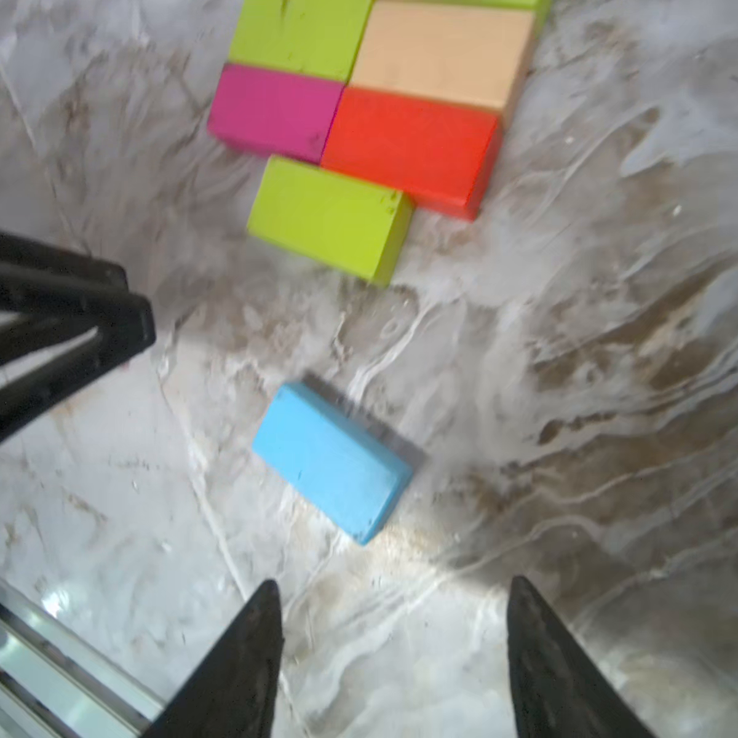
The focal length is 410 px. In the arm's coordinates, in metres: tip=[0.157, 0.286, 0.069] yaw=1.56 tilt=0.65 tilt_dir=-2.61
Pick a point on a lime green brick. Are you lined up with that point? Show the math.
Lime green brick: at (339, 219)
Spot straight below the gripper: (454, 534)
Offset right in the image ≈ -0.037 m
Offset up in the image ≈ 0.106 m
Image right, in the arm's axes = (cos(yaw), sin(yaw)) = (cos(1.56), sin(1.56)) = (0.011, 1.000)
Image up, in the arm's axes = (-sin(yaw), cos(yaw)) = (-1.000, 0.011)
Move = offset right × image right + offset up × image up = -0.037 × (0.011, 1.000) + 0.106 × (-1.000, 0.011) = (-0.106, -0.036) m
Target = tip + move = (0.157, 0.286) + (-0.106, -0.036) = (0.051, 0.250) m
Length of the move = √((-0.106)² + (-0.036)²) = 0.112 m
Lined up (within 0.02 m)? 0.112 ≥ 0.02, so no
